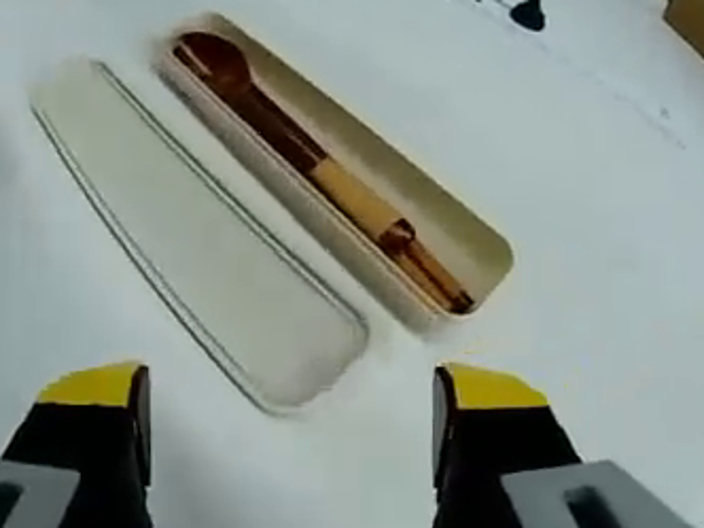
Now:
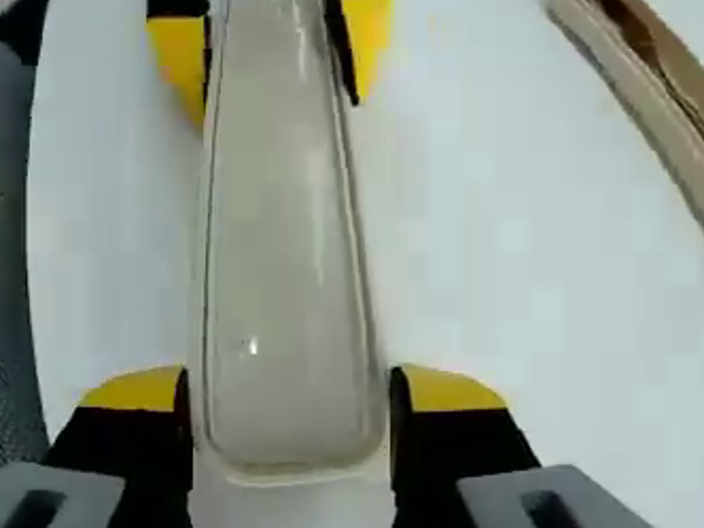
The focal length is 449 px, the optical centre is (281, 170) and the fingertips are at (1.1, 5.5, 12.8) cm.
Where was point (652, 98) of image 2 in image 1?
[230, 125]
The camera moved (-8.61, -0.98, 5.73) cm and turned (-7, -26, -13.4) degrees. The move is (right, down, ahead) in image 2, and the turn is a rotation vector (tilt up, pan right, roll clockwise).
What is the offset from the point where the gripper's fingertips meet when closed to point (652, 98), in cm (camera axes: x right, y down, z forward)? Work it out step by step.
In image 1: (230, 125)
Lens distortion: too large to triangulate
Depth by eye ~ 15.0 cm
Right of the camera ~ 16.9 cm
Down from the camera ~ -3.3 cm
From the fingertips = (right, down, depth) - fingertips = (16.9, -3.3, 15.0) - (1.1, 5.5, 12.8) = (15.8, -8.8, 2.2) cm
Between the fingers? no
